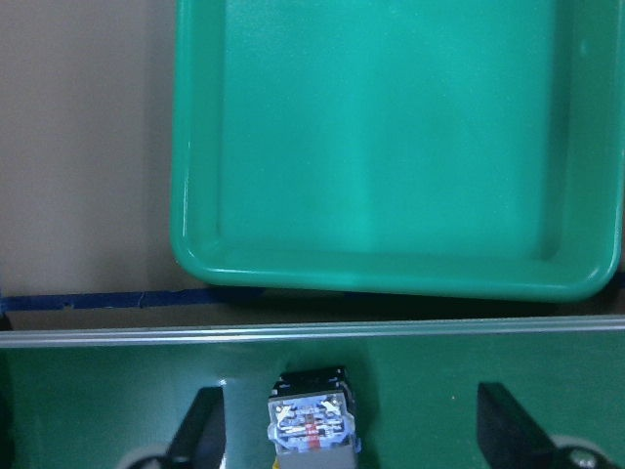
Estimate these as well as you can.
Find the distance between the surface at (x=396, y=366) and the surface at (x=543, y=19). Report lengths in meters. Looks like 0.217 m.
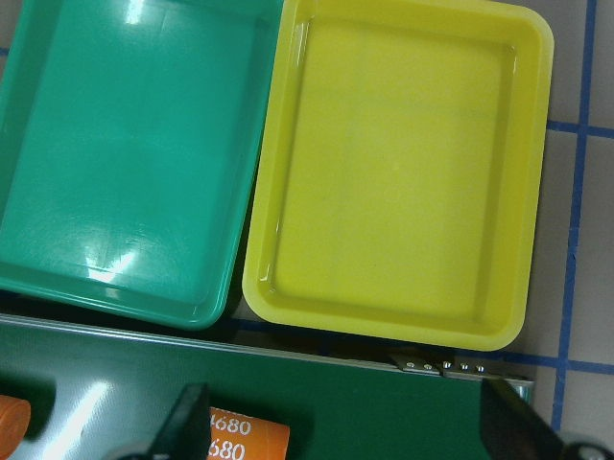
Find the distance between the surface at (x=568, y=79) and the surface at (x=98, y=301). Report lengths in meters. Looks like 0.513 m.
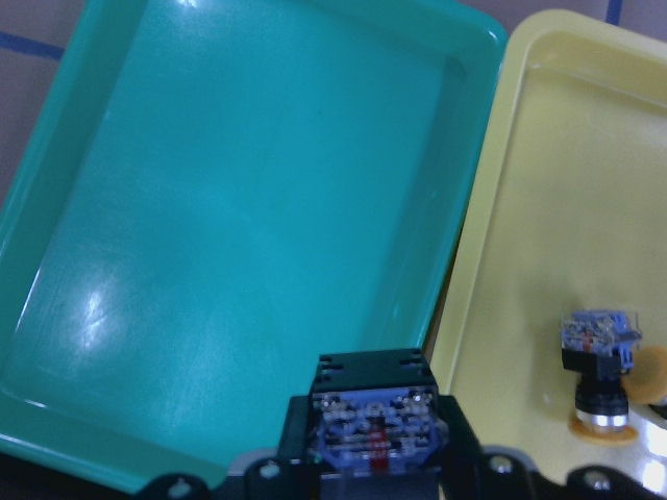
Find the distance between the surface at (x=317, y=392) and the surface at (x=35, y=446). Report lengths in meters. Looks like 0.212 m.
